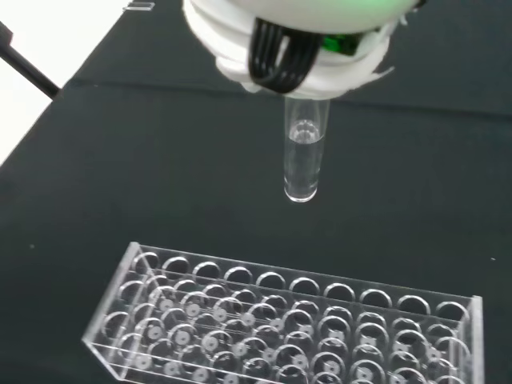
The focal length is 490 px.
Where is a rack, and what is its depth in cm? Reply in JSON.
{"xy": [288, 321], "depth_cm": 39.1}
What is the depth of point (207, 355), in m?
0.381
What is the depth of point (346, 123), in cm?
54.2
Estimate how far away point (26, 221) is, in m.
0.493
